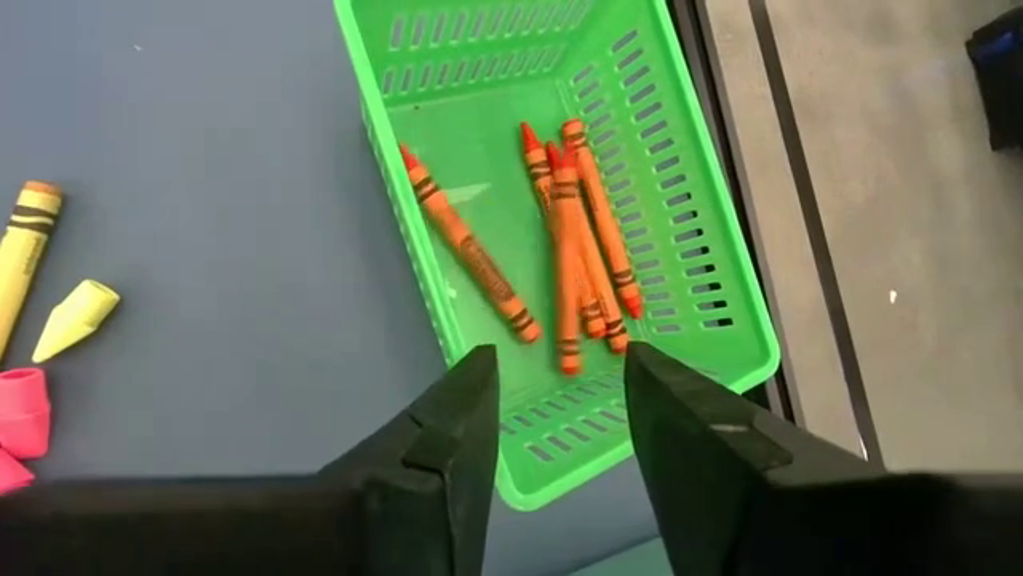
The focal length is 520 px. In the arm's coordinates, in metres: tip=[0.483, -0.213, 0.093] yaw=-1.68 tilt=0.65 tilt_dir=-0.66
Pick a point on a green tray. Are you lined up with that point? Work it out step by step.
Green tray: at (478, 96)
Going straight down, the gripper lands at: (445, 379)
Error right in the picture ≈ 0.008 m
Error up in the picture ≈ 0.113 m
Picture right, in the arm's axes = (cos(yaw), sin(yaw)) = (cos(-1.68), sin(-1.68)) = (-0.109, -0.994)
Picture up, in the arm's axes = (-sin(yaw), cos(yaw)) = (0.994, -0.109)
Move = error right × picture right + error up × picture up = 0.008 × (-0.109, -0.994) + 0.113 × (0.994, -0.109) = (0.111, -0.020) m
Target = tip + move = (0.483, -0.213) + (0.111, -0.020) = (0.594, -0.233) m
Length of the move = √(0.111² + (-0.020)²) = 0.113 m
Lined up (within 0.02 m)? 0.113 ≥ 0.02, so no
